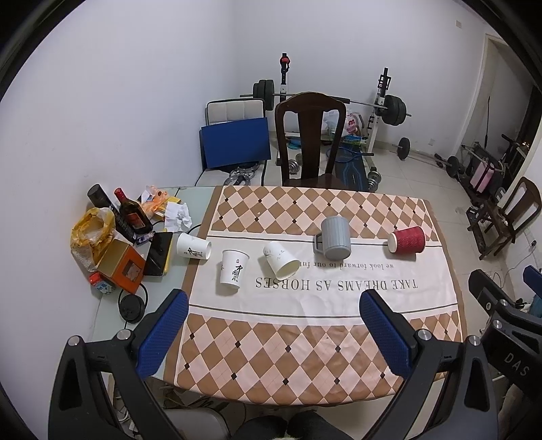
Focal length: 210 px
Does the white paper cup near [234, 267] or the surface at [292, 192] sit farther from the camera? If something is missing from the image, reply not visible.
Answer: It's the surface at [292, 192].
Does this frame include the orange box? Return a boolean.
Answer: true
I'd like the distance from the camera to the grey mug. If something is missing from the image, reply not visible.
Answer: Looks like 54.6 centimetres.
Need depth of the dark wooden chair near [312, 139] from the camera. If something is missing from the image, reply not visible.
Answer: Close to 113.5 centimetres.
